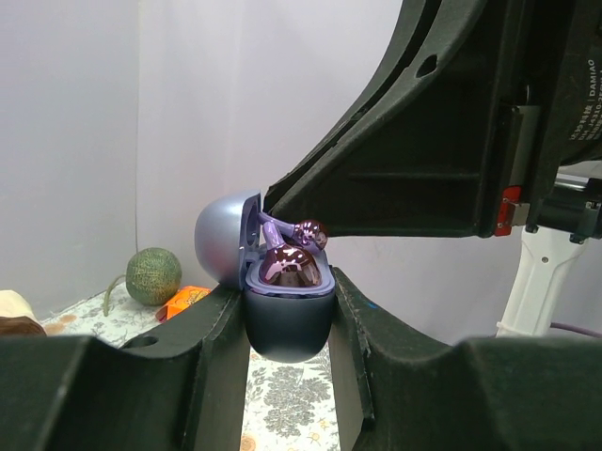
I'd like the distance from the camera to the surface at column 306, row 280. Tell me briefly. Around 10.4 centimetres.
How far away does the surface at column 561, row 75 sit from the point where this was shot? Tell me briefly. Maybe 11.9 centimetres.
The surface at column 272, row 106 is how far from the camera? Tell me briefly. Looks like 75.0 centimetres.
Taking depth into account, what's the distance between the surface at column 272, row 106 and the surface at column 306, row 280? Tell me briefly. Just about 69.9 centimetres.
